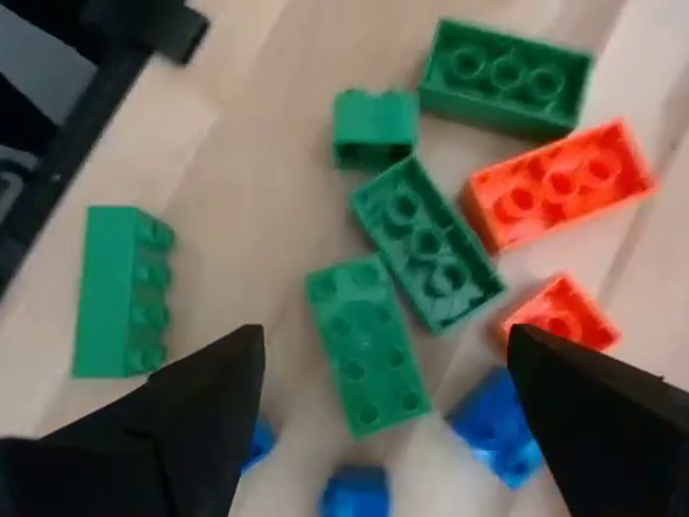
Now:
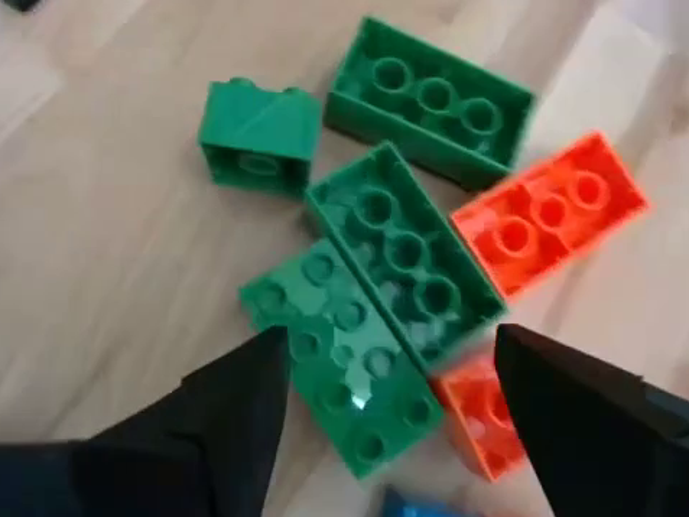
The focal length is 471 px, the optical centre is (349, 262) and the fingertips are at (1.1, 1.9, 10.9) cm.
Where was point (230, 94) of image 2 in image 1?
[347, 104]
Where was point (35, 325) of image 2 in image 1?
[232, 291]
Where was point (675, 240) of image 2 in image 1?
out of view
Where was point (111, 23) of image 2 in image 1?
[246, 59]
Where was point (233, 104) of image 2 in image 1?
[350, 111]
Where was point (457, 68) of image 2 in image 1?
[521, 45]
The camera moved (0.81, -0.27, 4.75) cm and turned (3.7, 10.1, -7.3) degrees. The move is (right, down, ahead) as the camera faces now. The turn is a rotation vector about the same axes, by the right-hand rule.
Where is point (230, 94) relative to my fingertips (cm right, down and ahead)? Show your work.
Same point in image 1: (347, 104)
Lens distortion: small
Corrected for the turn = (347, 104) rotated by (-3.7, -10.1, 7.3) degrees = (282, 131)
Parallax in x = 282 - 230 = 52 px
Pixels from centre = 282 - 349 = -67 px
Depth = (focal length · move right - pixels from centre · move ahead) / parallax = (471 · 0.81 - (-67) · 4.75) / 52 = (381.51 - (-318.25)) / 52 = 699.76 / 52 = 13.5 cm
Right of the camera = (x - centre x) · depth / focal length = (230 - 349) · 13.5 / 471 = -3.4 cm
Down from the camera = (y - centre y) · depth / focal length = (94 - 262) · 13.5 / 471 = -4.8 cm
Offset = (right, down, depth) - fingertips = (-3.4, -4.8, 13.5) - (1.1, 1.9, 10.9) = (-4.5, -6.7, 2.6) cm
Would the fingertips close on that exact spot? no
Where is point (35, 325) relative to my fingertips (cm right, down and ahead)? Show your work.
Same point in image 1: (232, 291)
Lens distortion: small
Corrected for the turn = (232, 291) rotated by (-3.7, -10.1, 7.3) degrees = (133, 303)
Parallax in x = 133 - 35 = 98 px
Pixels from centre = 133 - 349 = -216 px
Depth = (focal length · move right - pixels from centre · move ahead) / parallax = (471 · 0.81 - (-216) · 4.75) / 98 = (381.51 - (-1026)) / 98 = 1407.51 / 98 = 14.4 cm
Right of the camera = (x - centre x) · depth / focal length = (35 - 349) · 14.4 / 471 = -9.6 cm
Down from the camera = (y - centre y) · depth / focal length = (325 - 262) · 14.4 / 471 = 1.9 cm
Offset = (right, down, depth) - fingertips = (-9.6, 1.9, 14.4) - (1.1, 1.9, 10.9) = (-10.7, 0.0, 3.5) cm
Would the fingertips close on that exact spot? no
